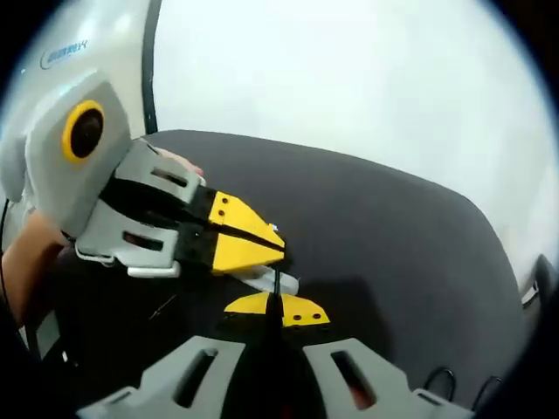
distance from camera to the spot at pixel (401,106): 30 cm.
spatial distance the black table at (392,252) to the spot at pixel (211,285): 18 cm.
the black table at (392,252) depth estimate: 17 cm.
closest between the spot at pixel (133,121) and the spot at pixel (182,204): The spot at pixel (182,204).
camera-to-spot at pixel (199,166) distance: 33 cm.
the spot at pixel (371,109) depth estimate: 34 cm.
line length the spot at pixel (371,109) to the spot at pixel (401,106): 7 cm.
